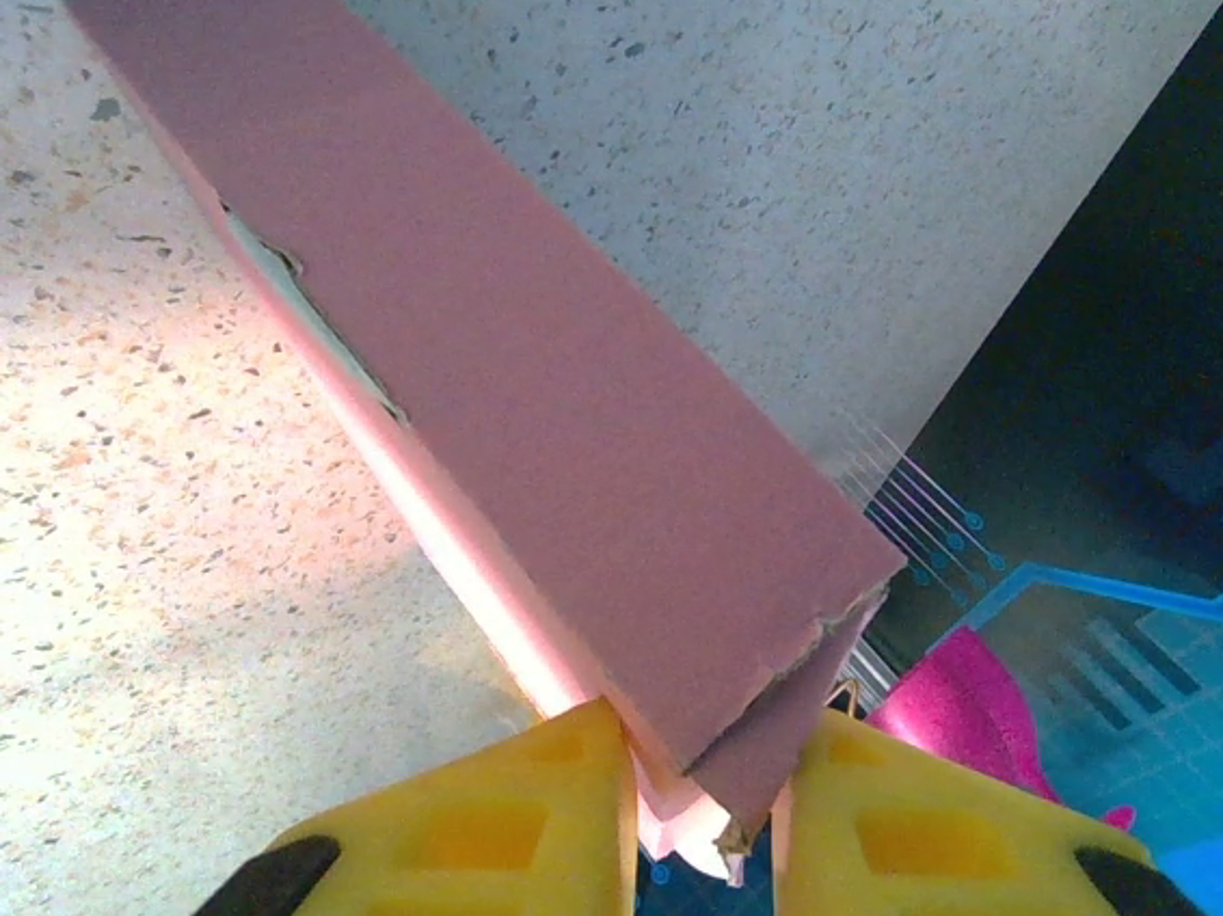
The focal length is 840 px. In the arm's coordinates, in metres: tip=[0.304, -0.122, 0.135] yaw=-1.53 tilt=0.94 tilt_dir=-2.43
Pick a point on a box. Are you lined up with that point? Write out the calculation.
Box: at (498, 361)
Going straight down, the gripper lands at: (187, 109)
Error right in the picture ≈ 0.009 m
Error up in the picture ≈ 0.021 m (measured parallel to the ground, though from here the point appears below the landing spot)
Picture right, in the arm's axes = (cos(yaw), sin(yaw)) = (cos(-1.53), sin(-1.53)) = (0.041, -0.999)
Picture up, in the arm's axes = (-sin(yaw), cos(yaw)) = (0.999, 0.041)
Move = error right · picture right + error up · picture up = 0.009 · (0.041, -0.999) + 0.021 · (0.999, 0.041) = (0.021, -0.008) m
Goal = tip + move = (0.304, -0.122) + (0.021, -0.008) = (0.325, -0.130) m
Distance to move = √(0.021² + (-0.008)²) = 0.022 m
Lined up (within 0.02 m)? 0.022 ≥ 0.02, so no
